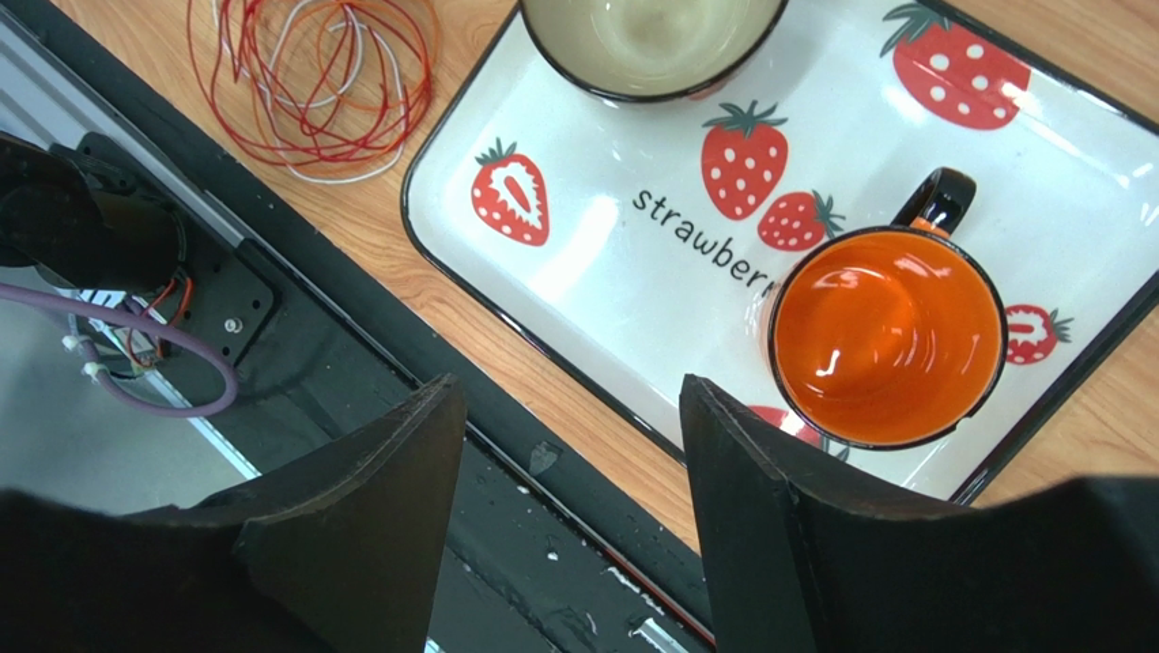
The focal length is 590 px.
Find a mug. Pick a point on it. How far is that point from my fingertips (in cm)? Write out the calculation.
Where the fingertips would meet: at (569, 391), depth ≈ 14.9 cm
Mug: at (645, 51), depth ≈ 32.5 cm
Ahead = object depth - fingertip depth = 32.5 - 14.9 = 17.6 cm
Right of the fingertips ≈ 4.1 cm
Down from the fingertips ≈ -16.9 cm
Distance = sqrt(ahead^2 + right^2 + down^2) = sqrt(17.6^2 + 4.1^2 + (-16.9)^2) = 24.7 cm
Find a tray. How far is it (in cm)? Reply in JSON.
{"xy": [581, 259], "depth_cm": 34.7}
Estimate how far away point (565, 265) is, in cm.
34.9
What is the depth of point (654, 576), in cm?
35.6
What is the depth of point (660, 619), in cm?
34.3
